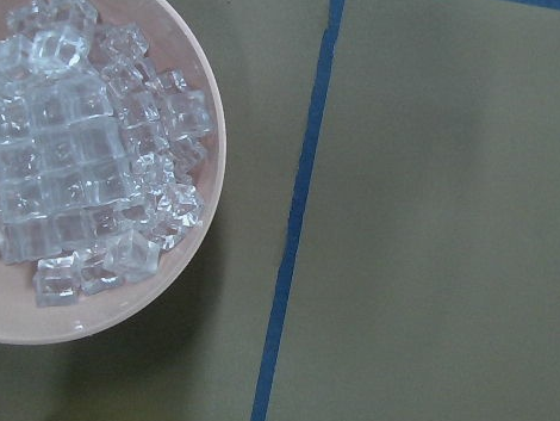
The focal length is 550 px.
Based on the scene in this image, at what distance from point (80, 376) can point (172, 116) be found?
0.629ft

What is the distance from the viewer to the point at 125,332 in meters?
0.376

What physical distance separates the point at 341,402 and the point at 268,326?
7.1 cm

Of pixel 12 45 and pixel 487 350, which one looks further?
pixel 487 350

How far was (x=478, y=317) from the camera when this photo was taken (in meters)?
0.370

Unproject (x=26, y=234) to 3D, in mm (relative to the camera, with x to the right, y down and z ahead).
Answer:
(-146, 14, 318)

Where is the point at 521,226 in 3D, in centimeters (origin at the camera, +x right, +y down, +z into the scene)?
(16.1, 1.0, 36.8)

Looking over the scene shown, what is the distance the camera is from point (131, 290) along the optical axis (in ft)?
1.037

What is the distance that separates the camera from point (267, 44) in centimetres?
36.9

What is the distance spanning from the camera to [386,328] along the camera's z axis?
0.372 meters

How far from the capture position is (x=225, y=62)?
370mm

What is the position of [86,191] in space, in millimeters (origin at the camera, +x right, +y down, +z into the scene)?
(-111, -11, 317)

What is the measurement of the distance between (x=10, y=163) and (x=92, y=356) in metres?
0.142

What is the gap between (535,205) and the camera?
0.367 metres

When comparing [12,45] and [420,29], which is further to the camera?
[420,29]

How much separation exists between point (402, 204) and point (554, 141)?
0.358 ft

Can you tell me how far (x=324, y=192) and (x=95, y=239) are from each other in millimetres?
149

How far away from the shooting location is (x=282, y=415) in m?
0.374

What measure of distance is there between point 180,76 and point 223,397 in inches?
8.38

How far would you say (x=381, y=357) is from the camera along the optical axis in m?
0.372

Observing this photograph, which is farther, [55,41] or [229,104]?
[229,104]
